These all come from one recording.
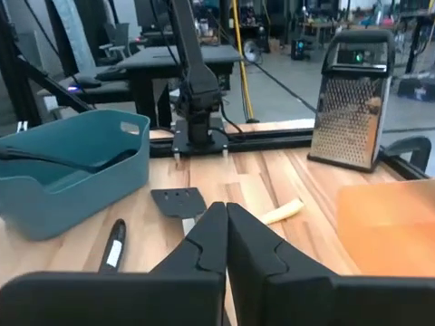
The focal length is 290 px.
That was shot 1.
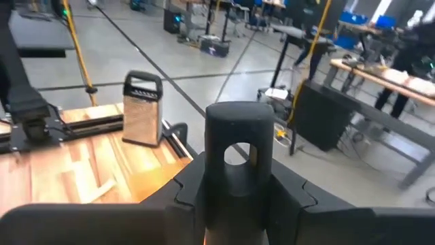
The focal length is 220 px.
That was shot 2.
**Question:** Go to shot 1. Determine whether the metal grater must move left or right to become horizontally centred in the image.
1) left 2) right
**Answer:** 1)

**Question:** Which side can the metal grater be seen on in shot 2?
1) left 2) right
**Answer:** 1)

